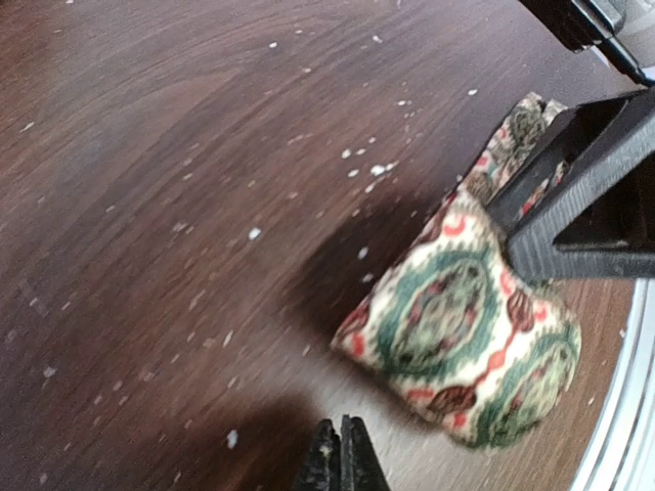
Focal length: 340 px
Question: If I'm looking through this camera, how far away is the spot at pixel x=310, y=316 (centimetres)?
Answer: 11.9 centimetres

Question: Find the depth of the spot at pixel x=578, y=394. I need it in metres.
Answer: 0.141 metres

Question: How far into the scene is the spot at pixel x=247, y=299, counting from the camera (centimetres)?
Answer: 11.5 centimetres

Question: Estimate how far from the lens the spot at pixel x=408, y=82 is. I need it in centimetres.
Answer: 17.5 centimetres

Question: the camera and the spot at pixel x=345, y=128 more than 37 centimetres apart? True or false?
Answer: false

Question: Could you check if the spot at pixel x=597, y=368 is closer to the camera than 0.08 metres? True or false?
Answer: false

